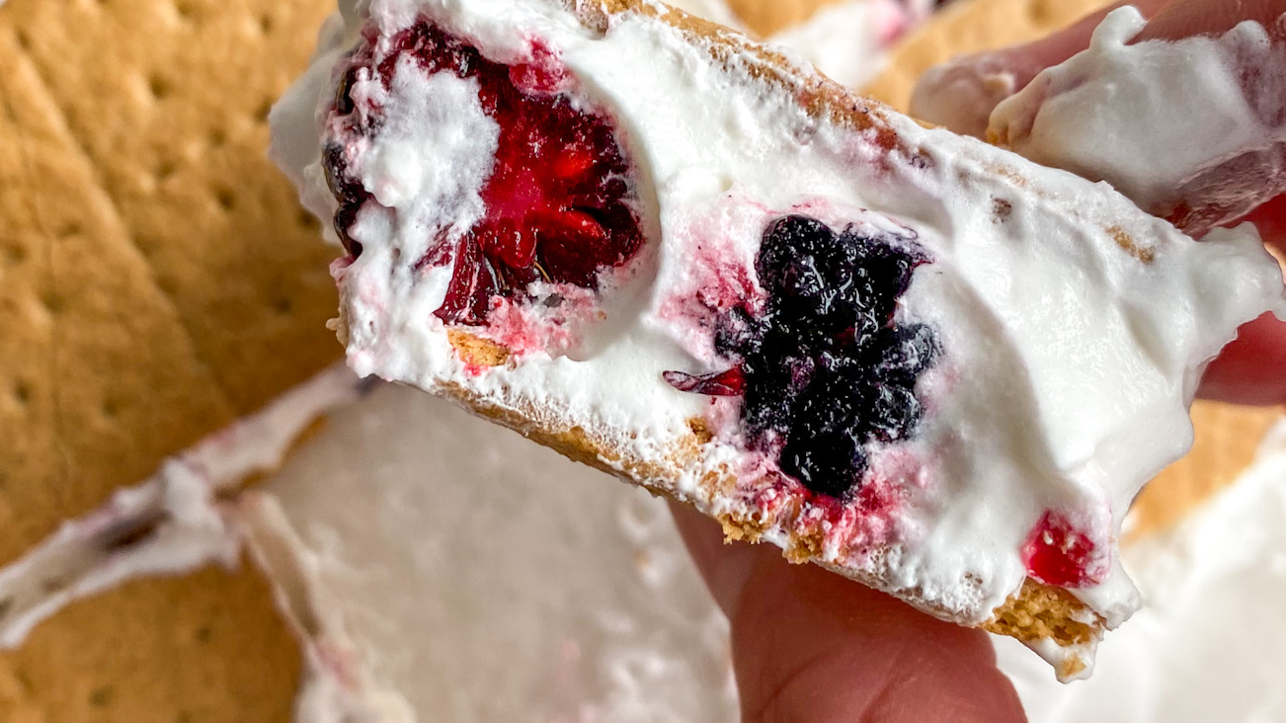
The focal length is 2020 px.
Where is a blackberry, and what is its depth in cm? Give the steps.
Pixel: (824, 353)
Edges: (811, 491), (836, 230)
Size in the image = √((836 - 811)² + (491 - 230)²) = 262 px
Actual size ≈ 1.7 cm
Distance from the camera = focal length · actual size / size in the image = 2020 · 1.7 / 262 = 13.1 cm
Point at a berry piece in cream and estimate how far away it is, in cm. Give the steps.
Pixel: (518, 185)
Edges: (348, 68), (623, 262)
Size in the image = √((623 - 348)² + (262 - 68)²) = 337 px
Actual size ≈ 2.2 cm
Distance from the camera = focal length · actual size / size in the image = 2020 · 2.2 / 337 = 13.2 cm
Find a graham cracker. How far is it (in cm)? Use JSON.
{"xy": [243, 43], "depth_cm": 20.4}
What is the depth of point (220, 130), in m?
0.203
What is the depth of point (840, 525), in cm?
13.1
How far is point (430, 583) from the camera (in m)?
0.213
